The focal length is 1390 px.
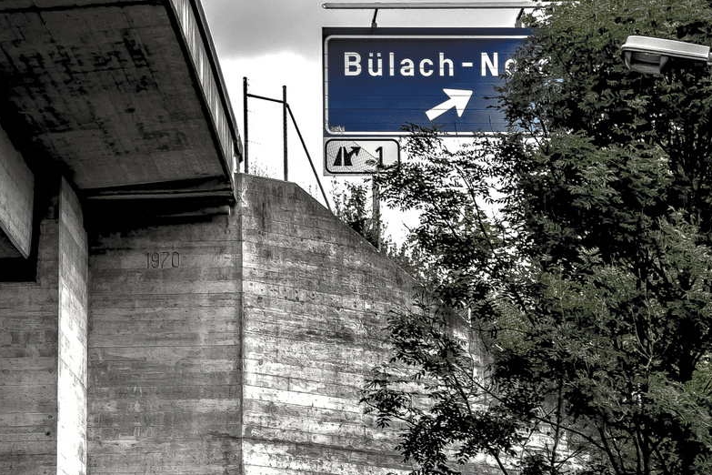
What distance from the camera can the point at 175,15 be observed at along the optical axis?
15786 millimetres

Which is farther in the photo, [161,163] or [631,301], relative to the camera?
[161,163]

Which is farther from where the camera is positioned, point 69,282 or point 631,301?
point 69,282

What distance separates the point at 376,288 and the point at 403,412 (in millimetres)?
2129

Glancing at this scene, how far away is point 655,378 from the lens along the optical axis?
14264 mm

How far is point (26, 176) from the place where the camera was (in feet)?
62.8

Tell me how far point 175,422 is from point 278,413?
5.09 feet

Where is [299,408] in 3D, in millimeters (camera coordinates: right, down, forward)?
(-855, 2582, 21022)

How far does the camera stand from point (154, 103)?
707 inches

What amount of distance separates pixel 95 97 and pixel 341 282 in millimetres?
5811

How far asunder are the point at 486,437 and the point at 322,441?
18.1 feet

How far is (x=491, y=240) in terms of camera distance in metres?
16.4

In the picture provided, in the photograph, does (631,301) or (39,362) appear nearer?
(631,301)

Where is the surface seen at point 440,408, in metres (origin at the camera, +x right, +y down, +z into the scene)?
(1.00, 2.01, 16.33)

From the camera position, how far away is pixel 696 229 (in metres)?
15.1

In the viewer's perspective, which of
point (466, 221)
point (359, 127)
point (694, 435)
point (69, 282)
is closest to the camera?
point (694, 435)

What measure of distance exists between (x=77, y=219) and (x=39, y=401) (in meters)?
3.09

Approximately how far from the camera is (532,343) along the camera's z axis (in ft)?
49.4

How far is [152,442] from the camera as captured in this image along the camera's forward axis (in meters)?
20.3

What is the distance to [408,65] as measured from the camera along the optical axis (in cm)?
2672

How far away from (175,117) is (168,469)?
5.28 meters

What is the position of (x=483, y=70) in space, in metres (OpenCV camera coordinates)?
(2.42, -3.17, 26.75)

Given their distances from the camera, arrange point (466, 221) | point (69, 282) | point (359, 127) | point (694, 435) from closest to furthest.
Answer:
point (694, 435)
point (466, 221)
point (69, 282)
point (359, 127)
